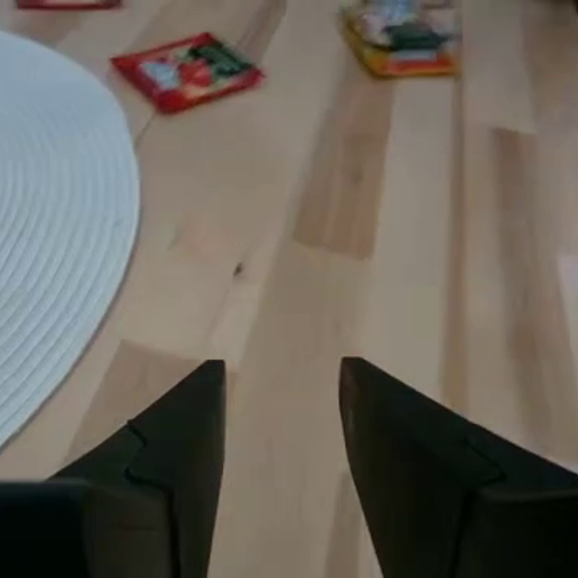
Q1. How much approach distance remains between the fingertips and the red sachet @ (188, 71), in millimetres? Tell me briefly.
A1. Estimated 262 mm.

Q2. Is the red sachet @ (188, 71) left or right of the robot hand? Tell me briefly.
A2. From what I can see, left.

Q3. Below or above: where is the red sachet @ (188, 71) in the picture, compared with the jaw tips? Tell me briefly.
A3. The red sachet @ (188, 71) appears above the jaw tips in the picture.

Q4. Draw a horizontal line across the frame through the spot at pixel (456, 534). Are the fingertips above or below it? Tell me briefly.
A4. The fingertips appear above the spot at pixel (456, 534) in the frame.

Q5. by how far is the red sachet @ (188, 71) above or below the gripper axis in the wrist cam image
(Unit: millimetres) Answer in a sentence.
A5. The red sachet @ (188, 71) is 76 mm up.

